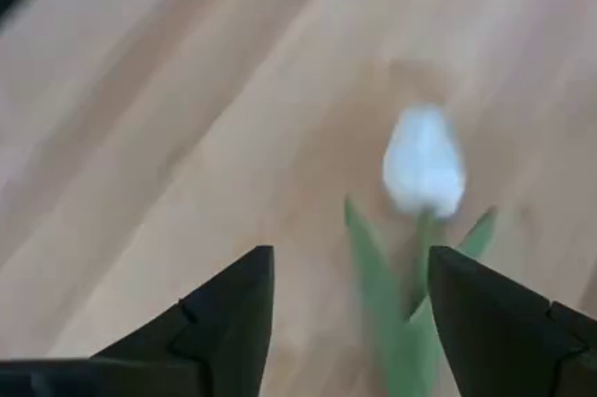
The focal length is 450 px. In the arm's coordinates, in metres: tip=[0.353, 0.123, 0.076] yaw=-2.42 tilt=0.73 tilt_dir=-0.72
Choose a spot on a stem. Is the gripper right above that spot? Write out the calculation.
Stem: at (394, 342)
Where the gripper would land: (366, 309)
Offset right in the image: about 0.010 m
Offset up in the image: about -0.013 m
Image right, in the arm's axes = (cos(yaw), sin(yaw)) = (cos(-2.42), sin(-2.42)) = (-0.751, -0.661)
Image up, in the arm's axes = (-sin(yaw), cos(yaw)) = (0.661, -0.751)
Move = offset right * image right + offset up * image up = 0.010 * (-0.751, -0.661) + (-0.013) * (0.661, -0.751) = (-0.016, 0.003) m
Target = tip + move = (0.353, 0.123) + (-0.016, 0.003) = (0.337, 0.126) m
Distance to move = sqrt((-0.016)^2 + 0.003^2) = 0.016 m
Lined up (within 0.02 m)? 0.016 < 0.02, so yes
